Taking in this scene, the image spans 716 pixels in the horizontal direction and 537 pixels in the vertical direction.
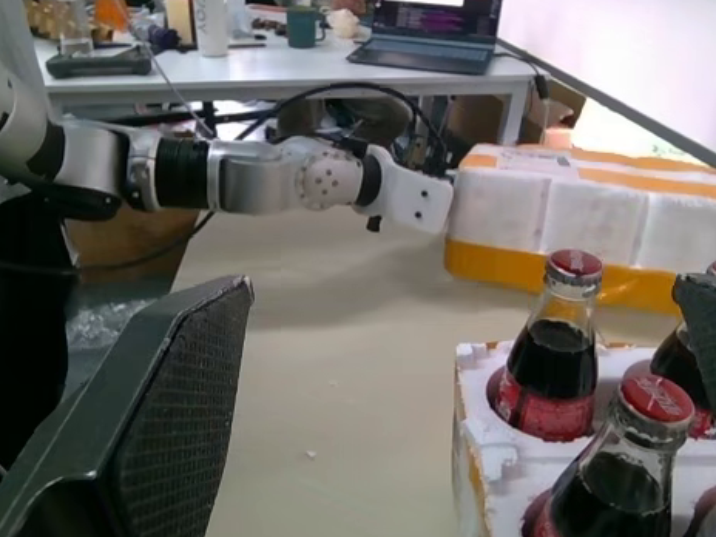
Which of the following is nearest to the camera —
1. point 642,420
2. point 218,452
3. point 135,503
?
point 135,503

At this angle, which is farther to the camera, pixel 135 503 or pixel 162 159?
pixel 162 159

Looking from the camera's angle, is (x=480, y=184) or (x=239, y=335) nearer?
(x=239, y=335)

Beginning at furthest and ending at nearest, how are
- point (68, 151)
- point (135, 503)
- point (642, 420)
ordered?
point (68, 151)
point (642, 420)
point (135, 503)

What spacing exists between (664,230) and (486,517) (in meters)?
0.373

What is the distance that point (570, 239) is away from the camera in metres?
0.557

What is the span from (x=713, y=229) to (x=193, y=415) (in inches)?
22.25

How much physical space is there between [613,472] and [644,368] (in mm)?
138

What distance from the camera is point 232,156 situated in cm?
48.6

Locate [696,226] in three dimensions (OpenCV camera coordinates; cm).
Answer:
(30.1, -3.8, 52.9)

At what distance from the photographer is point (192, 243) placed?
2.194 feet

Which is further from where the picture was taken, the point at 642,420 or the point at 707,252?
the point at 707,252

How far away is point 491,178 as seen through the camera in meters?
0.544

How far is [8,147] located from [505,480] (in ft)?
1.212

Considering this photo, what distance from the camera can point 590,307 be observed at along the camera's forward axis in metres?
0.305

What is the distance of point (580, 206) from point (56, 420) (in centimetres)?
53.8

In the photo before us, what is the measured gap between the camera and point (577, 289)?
0.296 metres

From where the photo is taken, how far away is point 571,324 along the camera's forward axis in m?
0.305

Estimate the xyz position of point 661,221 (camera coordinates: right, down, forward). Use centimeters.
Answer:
(27.0, -4.2, 53.2)

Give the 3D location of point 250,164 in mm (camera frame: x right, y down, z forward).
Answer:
(-84, -82, 481)

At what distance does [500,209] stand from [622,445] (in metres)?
0.359

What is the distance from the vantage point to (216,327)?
0.087 m

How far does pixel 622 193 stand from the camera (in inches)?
20.94
